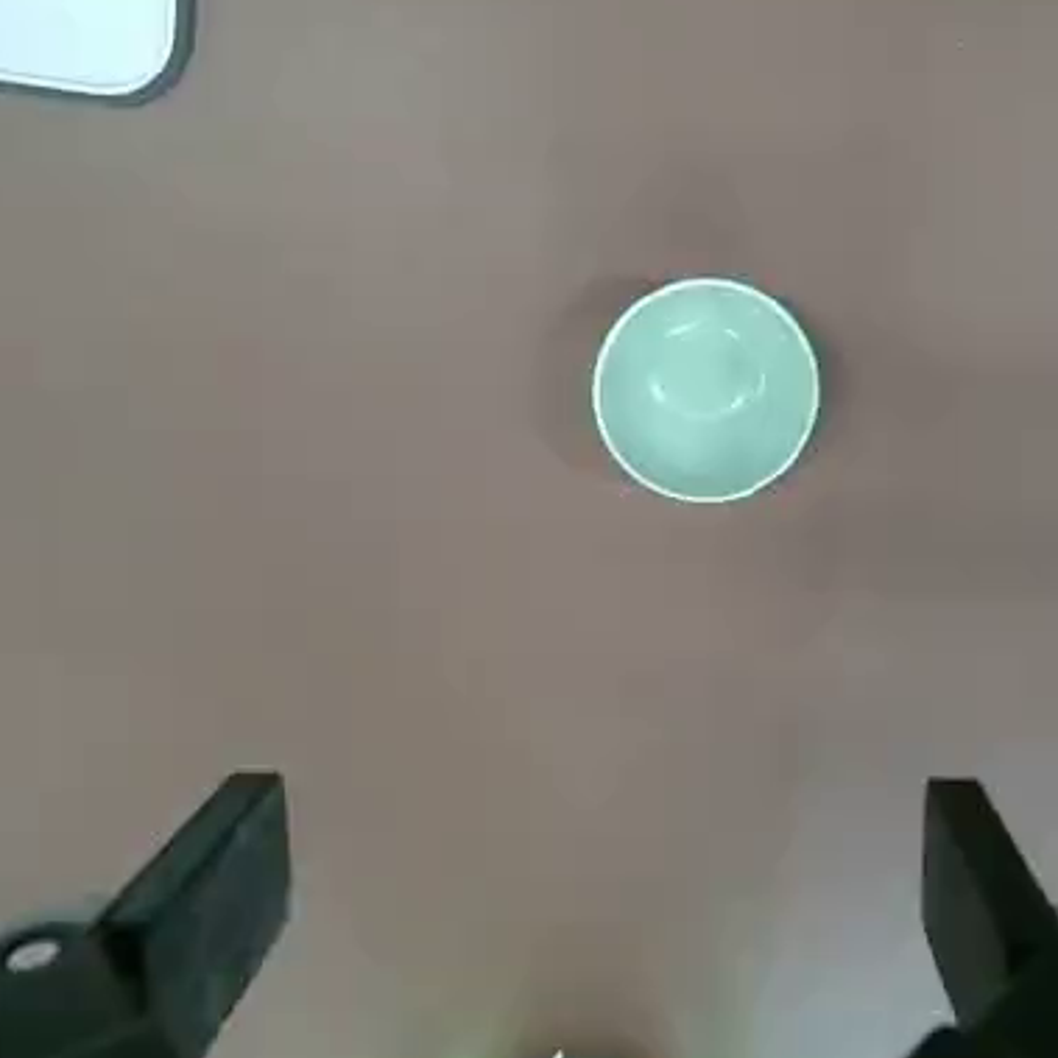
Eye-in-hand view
Tell me how far into the scene the small green bowl located at x=704, y=386 sits, measured from the camera.
61.5 centimetres
17 centimetres wide hole, the small green bowl located at x=704, y=386 pass or not
yes
